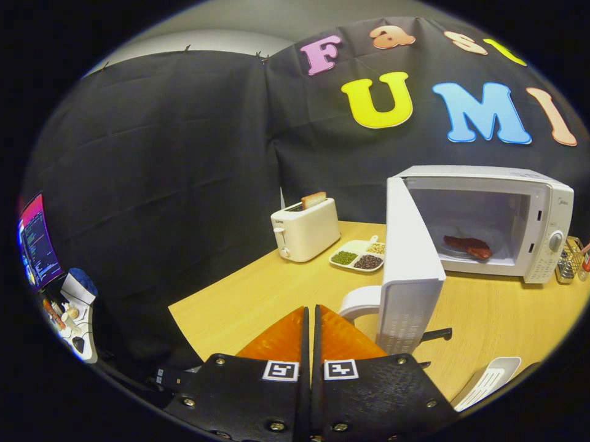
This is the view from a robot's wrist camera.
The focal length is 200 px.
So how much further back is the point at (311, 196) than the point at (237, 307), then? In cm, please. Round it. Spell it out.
sixteen centimetres
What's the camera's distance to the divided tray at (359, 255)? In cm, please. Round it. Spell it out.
fifty-two centimetres
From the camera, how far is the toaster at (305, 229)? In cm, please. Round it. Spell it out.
fifty-four centimetres
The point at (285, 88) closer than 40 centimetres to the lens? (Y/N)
N
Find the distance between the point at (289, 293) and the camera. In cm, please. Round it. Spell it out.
forty-four centimetres
